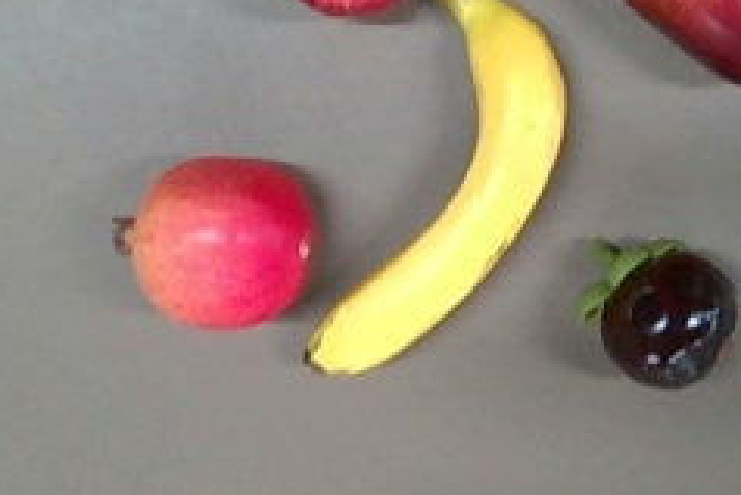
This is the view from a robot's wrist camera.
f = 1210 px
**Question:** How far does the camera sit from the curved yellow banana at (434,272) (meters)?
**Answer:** Around 0.532 m

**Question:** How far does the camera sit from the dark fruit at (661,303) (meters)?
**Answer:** Around 0.513 m

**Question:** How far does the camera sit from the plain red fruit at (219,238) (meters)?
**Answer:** Around 0.507 m

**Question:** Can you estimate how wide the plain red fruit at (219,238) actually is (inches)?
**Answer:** Around 3.4 in

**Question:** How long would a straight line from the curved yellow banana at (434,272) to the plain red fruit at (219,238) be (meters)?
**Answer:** Around 0.096 m

